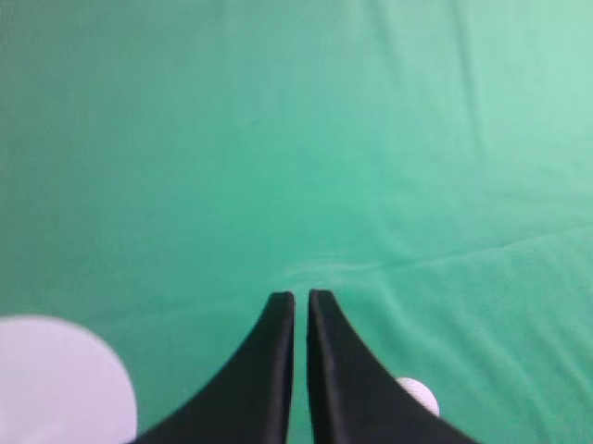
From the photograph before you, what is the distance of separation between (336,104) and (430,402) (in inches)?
8.49

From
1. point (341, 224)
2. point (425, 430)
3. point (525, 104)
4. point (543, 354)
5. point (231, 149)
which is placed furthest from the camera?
point (525, 104)

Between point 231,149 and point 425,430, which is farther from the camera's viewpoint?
point 231,149

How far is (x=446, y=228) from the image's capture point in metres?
0.344

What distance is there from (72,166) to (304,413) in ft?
0.639

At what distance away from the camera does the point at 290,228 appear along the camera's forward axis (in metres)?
0.291

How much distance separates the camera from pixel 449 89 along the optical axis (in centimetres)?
36.4

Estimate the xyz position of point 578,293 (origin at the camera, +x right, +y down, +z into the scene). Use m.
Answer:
(0.243, 0.075, 0.396)

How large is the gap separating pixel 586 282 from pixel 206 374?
0.338 meters

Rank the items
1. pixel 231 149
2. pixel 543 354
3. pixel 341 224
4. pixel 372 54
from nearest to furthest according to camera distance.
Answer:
pixel 231 149 < pixel 341 224 < pixel 372 54 < pixel 543 354

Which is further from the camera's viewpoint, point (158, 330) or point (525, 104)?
point (525, 104)

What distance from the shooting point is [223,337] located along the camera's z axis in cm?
26.4

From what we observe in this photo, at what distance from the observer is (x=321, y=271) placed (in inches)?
11.67

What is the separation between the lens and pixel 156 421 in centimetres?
24.3

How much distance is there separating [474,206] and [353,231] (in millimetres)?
114

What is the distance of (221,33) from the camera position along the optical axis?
28.8cm

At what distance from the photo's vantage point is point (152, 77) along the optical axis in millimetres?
266

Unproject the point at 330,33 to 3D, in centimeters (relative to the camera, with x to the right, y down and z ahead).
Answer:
(2.4, -12.2, 32.2)

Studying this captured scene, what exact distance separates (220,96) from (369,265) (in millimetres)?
149

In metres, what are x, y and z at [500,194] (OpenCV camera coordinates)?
(0.166, -0.010, 0.373)

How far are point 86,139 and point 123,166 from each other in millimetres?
23

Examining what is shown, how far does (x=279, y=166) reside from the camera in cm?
29.4

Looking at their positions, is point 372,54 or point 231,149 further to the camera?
point 372,54
